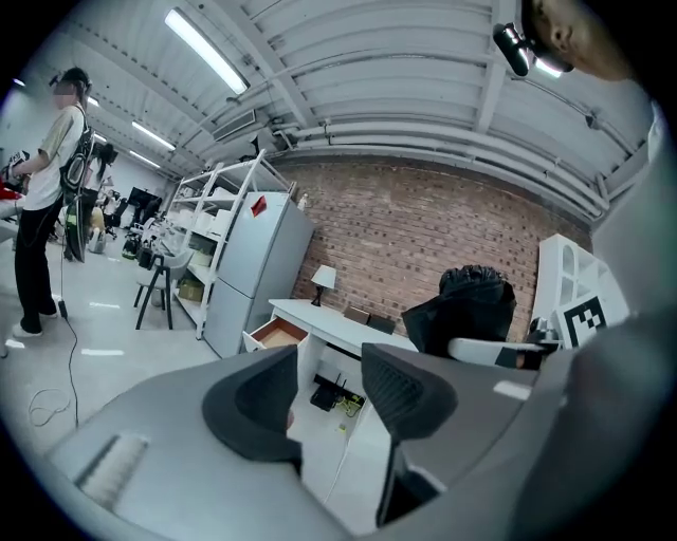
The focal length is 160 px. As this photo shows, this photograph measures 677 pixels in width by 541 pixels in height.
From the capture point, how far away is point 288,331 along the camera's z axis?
3.608 feet

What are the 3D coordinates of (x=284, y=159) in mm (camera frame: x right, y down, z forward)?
(-825, -1742, 2174)

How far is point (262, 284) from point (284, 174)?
1764 millimetres

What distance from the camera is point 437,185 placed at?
4.622 feet

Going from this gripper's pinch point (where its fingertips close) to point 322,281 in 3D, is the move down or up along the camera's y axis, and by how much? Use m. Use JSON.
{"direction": "down", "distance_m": 0.058}

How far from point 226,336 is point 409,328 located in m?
1.456

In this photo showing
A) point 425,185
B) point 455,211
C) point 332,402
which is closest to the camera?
point 332,402

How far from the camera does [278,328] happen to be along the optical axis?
1.118m

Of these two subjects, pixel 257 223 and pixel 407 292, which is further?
pixel 407 292

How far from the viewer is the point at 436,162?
1453 millimetres

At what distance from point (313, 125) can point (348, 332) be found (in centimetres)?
243.1

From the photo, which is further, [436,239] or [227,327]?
[436,239]

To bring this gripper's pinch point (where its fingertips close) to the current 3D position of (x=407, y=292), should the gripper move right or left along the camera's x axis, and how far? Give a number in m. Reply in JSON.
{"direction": "right", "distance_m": 0.626}

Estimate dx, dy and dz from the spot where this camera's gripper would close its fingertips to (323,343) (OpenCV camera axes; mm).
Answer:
(-117, 581, 1155)

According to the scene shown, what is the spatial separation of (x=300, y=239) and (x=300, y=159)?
1.473 meters

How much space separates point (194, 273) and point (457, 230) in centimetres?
266.8

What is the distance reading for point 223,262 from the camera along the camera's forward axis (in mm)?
1242

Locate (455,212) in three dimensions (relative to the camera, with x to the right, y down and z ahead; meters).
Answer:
(1.174, -0.551, 1.314)

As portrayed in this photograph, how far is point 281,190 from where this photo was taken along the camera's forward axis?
6.214 ft

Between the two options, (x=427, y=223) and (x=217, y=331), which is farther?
(x=427, y=223)

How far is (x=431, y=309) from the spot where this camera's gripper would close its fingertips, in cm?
10.3

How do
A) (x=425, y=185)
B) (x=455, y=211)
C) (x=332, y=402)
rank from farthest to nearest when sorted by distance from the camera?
(x=425, y=185) > (x=455, y=211) > (x=332, y=402)

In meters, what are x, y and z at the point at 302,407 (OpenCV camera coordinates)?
(-0.271, 1.104, 1.017)

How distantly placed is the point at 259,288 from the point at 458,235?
181.0 cm

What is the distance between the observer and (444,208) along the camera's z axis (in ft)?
4.430

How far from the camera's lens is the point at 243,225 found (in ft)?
4.039

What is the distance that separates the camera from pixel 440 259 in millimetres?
1297
